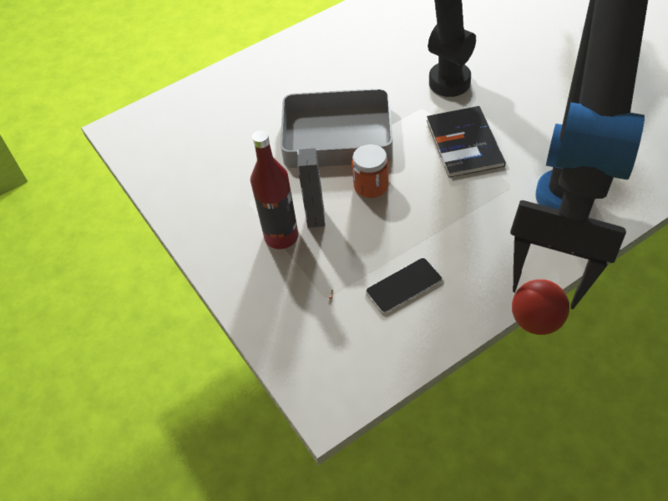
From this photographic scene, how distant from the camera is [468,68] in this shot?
1887mm

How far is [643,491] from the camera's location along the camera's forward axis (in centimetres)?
204.7

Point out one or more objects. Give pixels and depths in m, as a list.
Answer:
- book (465, 141): 1.766 m
- jar (370, 171): 1.632 m
- phone (403, 285): 1.545 m
- bin (335, 124): 1.848 m

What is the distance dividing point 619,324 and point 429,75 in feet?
3.41

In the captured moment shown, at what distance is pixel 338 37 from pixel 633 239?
37.28 inches

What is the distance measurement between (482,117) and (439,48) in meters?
0.19

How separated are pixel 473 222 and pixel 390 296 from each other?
26.5 cm

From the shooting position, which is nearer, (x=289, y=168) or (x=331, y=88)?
(x=289, y=168)

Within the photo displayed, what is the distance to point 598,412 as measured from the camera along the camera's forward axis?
2.19m

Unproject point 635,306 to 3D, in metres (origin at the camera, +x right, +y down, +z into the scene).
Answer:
(0.946, 0.175, 2.392)

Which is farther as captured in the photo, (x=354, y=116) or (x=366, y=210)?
(x=354, y=116)

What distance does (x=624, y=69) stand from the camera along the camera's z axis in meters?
0.99

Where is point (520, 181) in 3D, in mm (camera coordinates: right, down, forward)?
(417, -154, 1700)

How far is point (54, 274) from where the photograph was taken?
2.64 meters

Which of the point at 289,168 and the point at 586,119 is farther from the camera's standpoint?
the point at 289,168

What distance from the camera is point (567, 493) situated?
2.06 metres

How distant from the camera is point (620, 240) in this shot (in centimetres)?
105.9

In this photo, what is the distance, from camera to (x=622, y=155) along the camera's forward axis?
979mm
